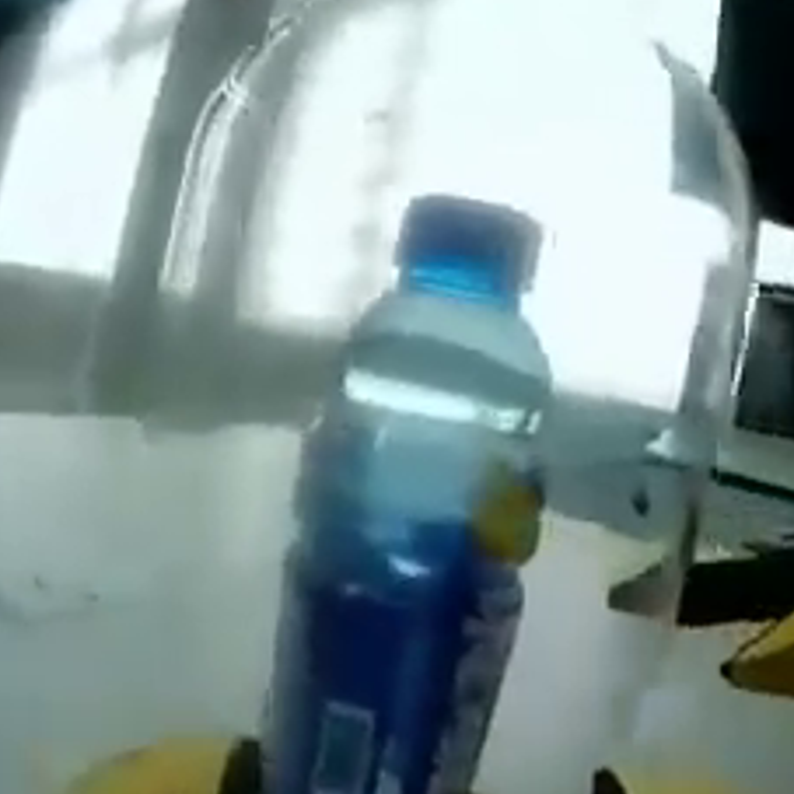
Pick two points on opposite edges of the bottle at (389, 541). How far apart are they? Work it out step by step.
Actual size ≈ 5.6 cm
Opposite edges: (300, 527), (521, 564)
Size in the image = √((521 − 300)² + (564 − 527)²) = 224 px
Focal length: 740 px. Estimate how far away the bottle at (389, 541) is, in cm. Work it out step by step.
Depth = focal length × actual size / size in the image = 740 × 5.6 / 224 = 18.5 cm
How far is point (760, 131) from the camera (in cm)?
84.6
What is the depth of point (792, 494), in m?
0.735
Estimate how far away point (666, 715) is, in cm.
43.0
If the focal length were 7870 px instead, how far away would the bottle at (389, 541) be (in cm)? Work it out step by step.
Depth = focal length × actual size / size in the image = 7870 × 5.6 / 224 = 196.8 cm
